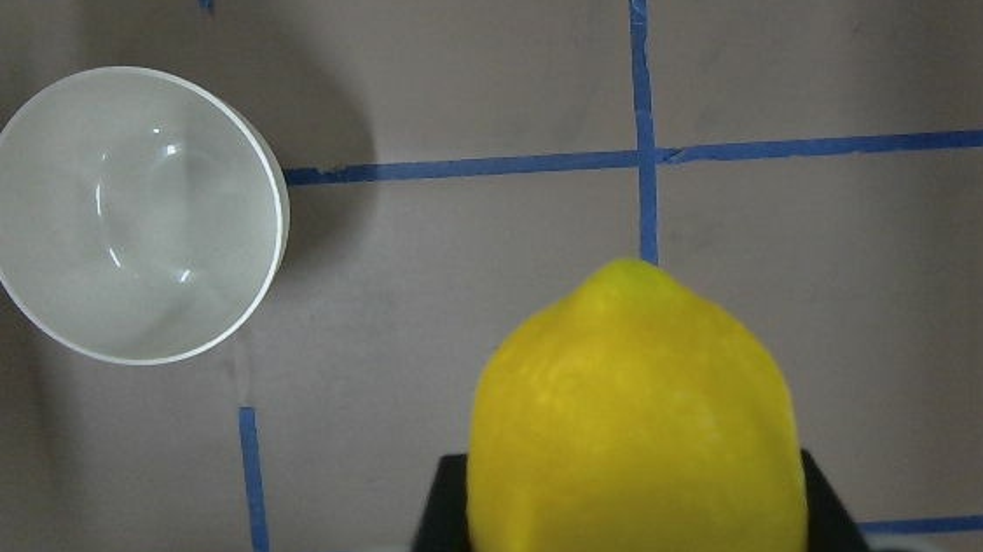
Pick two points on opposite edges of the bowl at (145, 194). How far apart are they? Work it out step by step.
Actual span ≈ 15.1 cm
Edges: (144, 69), (144, 362)
Span in pixels = 362 − 69 = 293 px
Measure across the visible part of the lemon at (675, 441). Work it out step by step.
Actual span ≈ 5.5 cm
Edges: (470, 441), (797, 441)
Span in pixels = 797 − 470 = 327 px
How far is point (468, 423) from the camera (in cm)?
49.3
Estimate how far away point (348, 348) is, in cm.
48.7
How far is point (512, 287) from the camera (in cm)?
48.3
